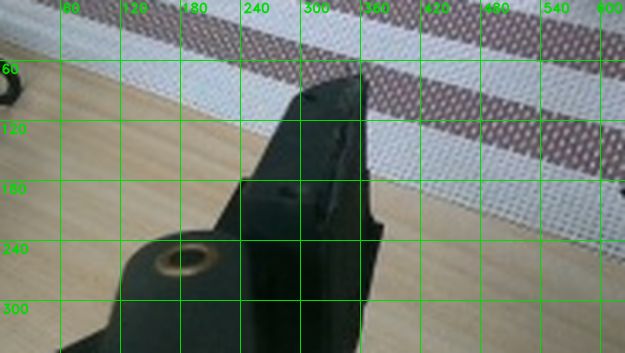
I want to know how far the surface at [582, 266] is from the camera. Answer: 0.139 m
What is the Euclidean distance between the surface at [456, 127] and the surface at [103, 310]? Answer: 0.090 m
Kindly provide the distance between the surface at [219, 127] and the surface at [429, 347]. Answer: 0.076 m
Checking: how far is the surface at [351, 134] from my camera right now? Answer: 0.090 m
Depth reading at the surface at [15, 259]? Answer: 0.197 m
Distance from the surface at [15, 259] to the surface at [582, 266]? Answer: 0.136 m
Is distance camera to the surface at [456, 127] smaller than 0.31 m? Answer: yes
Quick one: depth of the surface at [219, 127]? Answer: 0.188 m
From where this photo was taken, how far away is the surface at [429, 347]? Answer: 0.147 m
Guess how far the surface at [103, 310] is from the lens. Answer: 0.181 m
